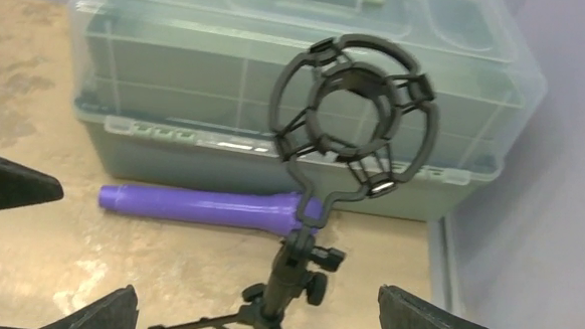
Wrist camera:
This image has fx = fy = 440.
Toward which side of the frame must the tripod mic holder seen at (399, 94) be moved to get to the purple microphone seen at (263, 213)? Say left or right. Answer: left
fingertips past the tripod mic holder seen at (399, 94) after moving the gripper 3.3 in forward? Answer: no
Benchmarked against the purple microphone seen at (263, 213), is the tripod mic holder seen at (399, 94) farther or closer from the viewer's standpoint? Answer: closer
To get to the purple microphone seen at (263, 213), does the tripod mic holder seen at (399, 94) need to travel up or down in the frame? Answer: down
